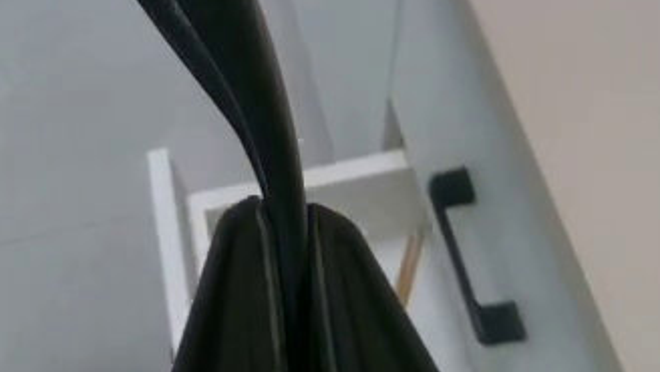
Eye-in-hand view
1. Which has the lower depth value, the point at 157,356 or the point at 200,149?
point at 157,356
2. Find the depth of the point at 63,93. Use inches. Leave out the unit.
46.9
3. Depth estimate for the point at 99,67, please. Use inches. Leave out the unit.
47.7
4. The point at 194,230: how much farther than the point at 516,37? Use inches. Leave out the unit.
10.6
5. Looking at this photo, what's the depth of the point at 11,29? Use inches. Leave out the unit.
50.1
6. What's the spatial distance between the point at 11,29 and the point at 99,67? Use inches. Leave out the unit.
9.3
